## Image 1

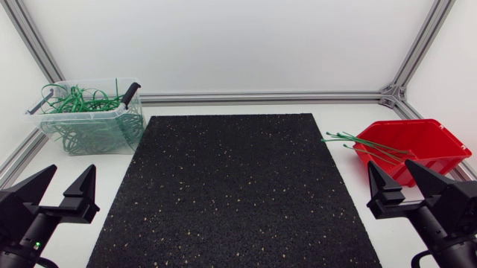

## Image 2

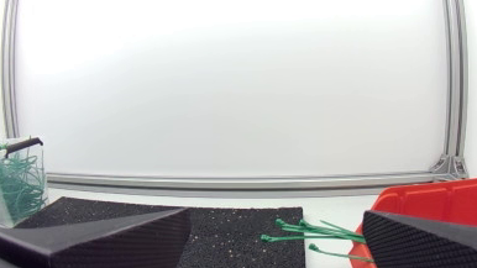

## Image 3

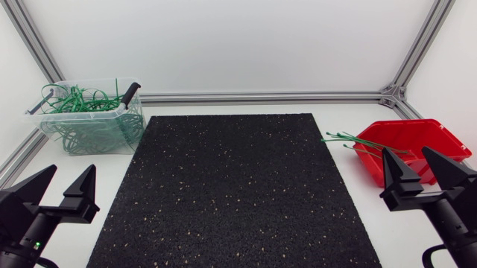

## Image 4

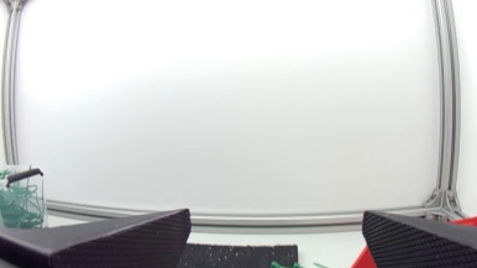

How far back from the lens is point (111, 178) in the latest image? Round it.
28 inches

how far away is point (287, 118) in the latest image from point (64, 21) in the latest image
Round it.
29 inches

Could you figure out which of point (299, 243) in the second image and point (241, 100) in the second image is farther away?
point (241, 100) in the second image

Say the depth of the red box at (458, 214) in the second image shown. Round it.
11 inches

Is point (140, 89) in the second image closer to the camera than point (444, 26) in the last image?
no

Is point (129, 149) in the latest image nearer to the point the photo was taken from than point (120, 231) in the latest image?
no

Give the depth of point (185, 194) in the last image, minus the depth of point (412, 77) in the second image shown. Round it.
6 inches

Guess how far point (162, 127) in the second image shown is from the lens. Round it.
27 inches

